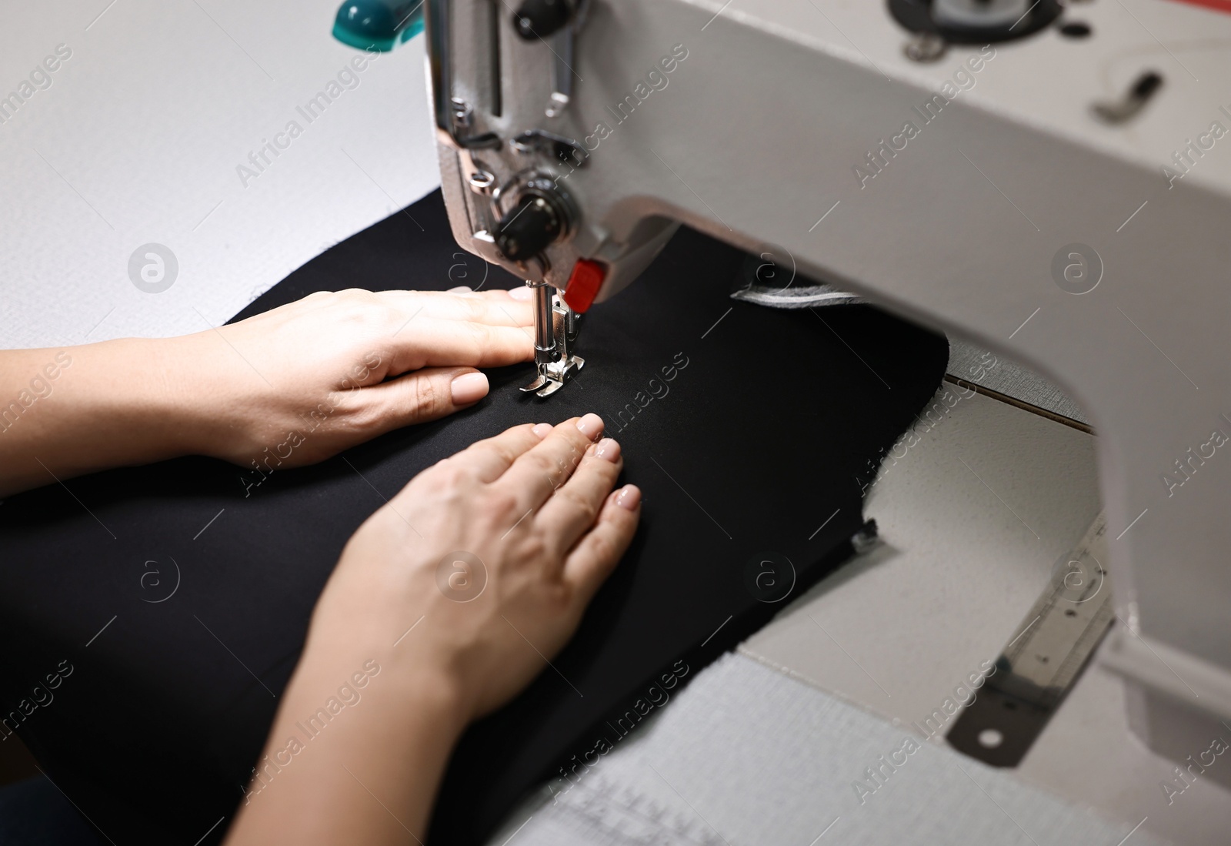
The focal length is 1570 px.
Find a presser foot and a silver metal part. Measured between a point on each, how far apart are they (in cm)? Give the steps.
Presser foot: pixel (553, 341), depth ≈ 59.9 cm
Silver metal part: pixel (1042, 657), depth ≈ 52.7 cm
Gap across the image ≈ 20.0 cm
Depth gap = 59.9 - 52.7 = 7.2 cm
Total distance = √(gap across the image² + depth gap²) = √(20.0² + 7.2²) = 21.3 cm
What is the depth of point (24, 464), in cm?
56.9
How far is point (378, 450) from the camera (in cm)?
58.9
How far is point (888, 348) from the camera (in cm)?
62.9
